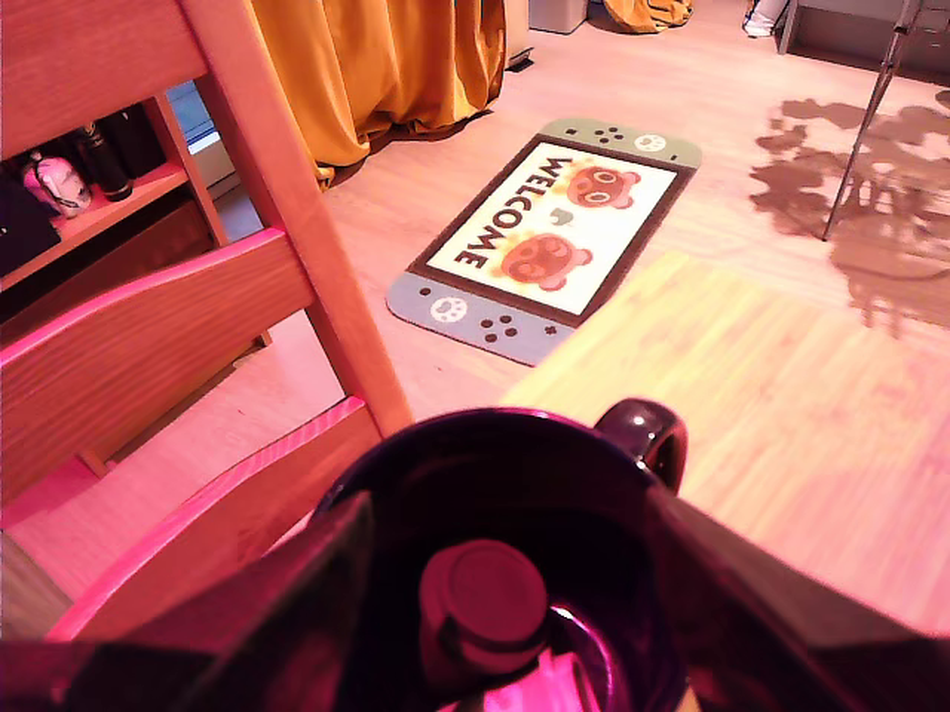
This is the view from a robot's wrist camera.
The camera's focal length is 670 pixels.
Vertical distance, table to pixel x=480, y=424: 9.3 cm.
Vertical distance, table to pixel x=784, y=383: 0.0 cm.
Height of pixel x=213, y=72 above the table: 9.7 cm.
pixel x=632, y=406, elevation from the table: 8.2 cm.
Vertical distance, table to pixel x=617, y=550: 7.1 cm.
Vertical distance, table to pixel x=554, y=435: 9.2 cm.
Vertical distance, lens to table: 21.9 cm.
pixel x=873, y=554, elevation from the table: 0.0 cm.
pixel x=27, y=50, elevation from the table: 12.9 cm.
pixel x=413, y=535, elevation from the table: 6.7 cm.
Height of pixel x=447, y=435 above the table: 9.2 cm.
